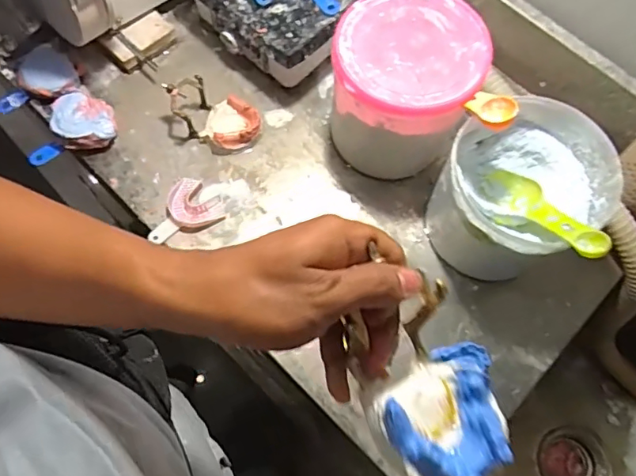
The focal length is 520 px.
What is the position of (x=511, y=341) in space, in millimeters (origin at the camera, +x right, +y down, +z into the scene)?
(221, 119, 600)

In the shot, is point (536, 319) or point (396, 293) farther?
point (536, 319)

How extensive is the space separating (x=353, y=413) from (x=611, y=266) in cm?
35.0

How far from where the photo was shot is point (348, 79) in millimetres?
513

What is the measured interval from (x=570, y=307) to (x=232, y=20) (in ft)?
1.749

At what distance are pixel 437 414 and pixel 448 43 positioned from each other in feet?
1.240

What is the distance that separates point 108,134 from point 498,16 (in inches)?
20.21

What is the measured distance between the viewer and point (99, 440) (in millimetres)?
321

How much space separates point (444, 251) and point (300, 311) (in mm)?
394

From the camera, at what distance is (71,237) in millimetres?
297

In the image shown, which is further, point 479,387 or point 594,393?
point 594,393

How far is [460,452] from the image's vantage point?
297 millimetres

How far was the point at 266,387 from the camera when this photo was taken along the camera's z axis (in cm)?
137.5

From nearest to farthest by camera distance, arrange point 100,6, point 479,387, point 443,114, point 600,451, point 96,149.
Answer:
point 479,387 < point 443,114 < point 100,6 < point 96,149 < point 600,451

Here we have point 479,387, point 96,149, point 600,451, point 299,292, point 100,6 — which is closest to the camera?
point 299,292

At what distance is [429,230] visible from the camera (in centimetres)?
63.7

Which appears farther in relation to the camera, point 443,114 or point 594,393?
point 594,393

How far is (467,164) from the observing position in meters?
0.594

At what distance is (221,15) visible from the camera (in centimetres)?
63.3

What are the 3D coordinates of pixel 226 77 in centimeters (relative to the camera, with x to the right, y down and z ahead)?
(-12.5, -21.9, 69.8)

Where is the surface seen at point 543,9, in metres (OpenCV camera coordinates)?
(0.272, -0.277, 0.627)

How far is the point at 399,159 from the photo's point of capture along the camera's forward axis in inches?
25.99

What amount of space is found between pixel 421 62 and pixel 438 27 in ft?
0.172
